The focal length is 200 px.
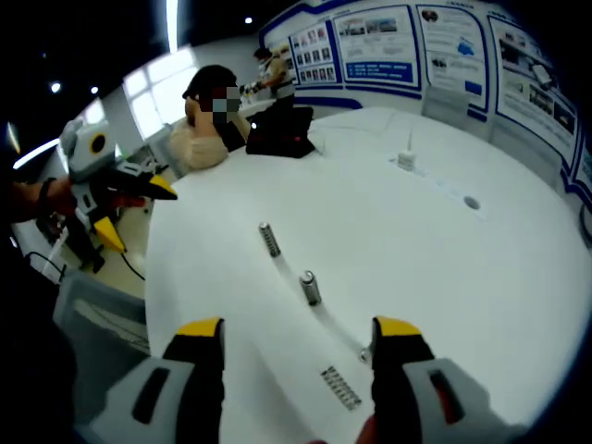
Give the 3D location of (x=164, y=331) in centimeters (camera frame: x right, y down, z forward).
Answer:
(-19.4, 14.7, 20.1)

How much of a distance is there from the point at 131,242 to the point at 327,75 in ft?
11.791

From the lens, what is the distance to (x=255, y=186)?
1.379 feet

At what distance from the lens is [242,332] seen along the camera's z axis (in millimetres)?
196

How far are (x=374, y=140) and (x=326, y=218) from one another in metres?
0.368

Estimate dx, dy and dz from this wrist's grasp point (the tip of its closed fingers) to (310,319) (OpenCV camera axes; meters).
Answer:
(0.008, 0.037, 0.071)

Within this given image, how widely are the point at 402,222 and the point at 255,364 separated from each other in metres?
0.276

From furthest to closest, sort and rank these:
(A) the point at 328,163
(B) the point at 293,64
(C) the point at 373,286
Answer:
1. (B) the point at 293,64
2. (A) the point at 328,163
3. (C) the point at 373,286

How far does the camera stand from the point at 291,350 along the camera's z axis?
0.574 ft

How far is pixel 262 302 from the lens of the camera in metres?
0.222

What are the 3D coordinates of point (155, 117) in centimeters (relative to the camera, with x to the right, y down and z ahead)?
(-294.4, -231.2, 267.9)

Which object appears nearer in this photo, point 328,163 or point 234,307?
point 234,307

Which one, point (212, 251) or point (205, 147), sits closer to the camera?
point (212, 251)

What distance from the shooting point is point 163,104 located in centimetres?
261.0

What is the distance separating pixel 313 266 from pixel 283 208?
0.137 meters

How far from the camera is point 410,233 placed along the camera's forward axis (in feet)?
0.824

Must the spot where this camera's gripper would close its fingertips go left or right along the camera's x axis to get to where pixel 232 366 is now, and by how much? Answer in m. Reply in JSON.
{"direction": "left", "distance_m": 0.077}

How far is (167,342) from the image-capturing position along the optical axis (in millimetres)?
189

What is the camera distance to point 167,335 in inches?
7.76

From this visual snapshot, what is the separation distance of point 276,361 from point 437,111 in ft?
6.398

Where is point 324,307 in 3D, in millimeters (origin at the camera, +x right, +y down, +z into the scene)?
(28, 88, 204)

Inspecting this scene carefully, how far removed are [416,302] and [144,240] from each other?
2.488 meters

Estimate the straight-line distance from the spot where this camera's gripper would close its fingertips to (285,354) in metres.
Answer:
0.085

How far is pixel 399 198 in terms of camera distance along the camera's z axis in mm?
307

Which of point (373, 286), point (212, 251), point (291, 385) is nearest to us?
point (291, 385)

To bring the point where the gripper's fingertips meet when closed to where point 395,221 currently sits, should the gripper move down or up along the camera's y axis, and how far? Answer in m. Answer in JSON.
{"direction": "up", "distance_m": 0.074}
